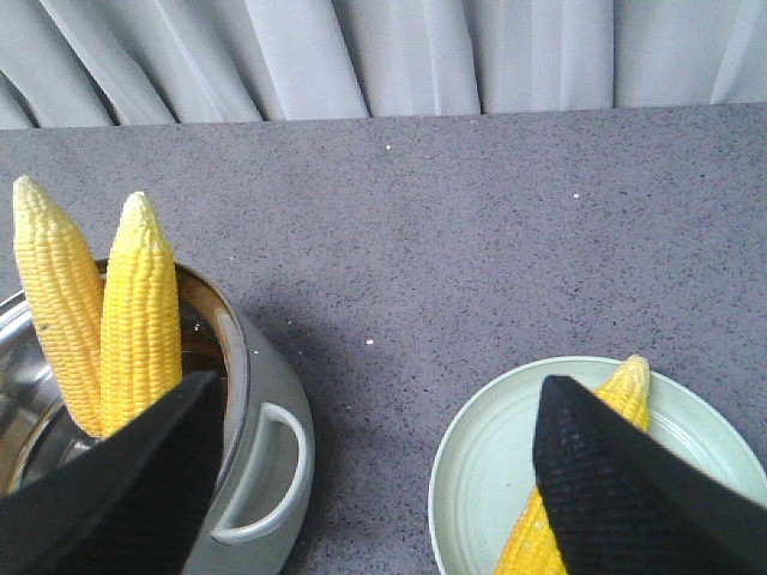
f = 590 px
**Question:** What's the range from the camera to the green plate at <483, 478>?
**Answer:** 39.0 centimetres

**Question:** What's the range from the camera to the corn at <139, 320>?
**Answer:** 35.0 centimetres

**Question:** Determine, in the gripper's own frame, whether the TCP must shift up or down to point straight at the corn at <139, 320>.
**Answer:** down

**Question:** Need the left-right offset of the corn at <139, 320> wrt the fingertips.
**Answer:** left by 14.0 centimetres

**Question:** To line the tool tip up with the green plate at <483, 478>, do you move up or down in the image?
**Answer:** down

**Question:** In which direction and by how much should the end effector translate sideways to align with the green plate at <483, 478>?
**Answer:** right by 6.8 centimetres

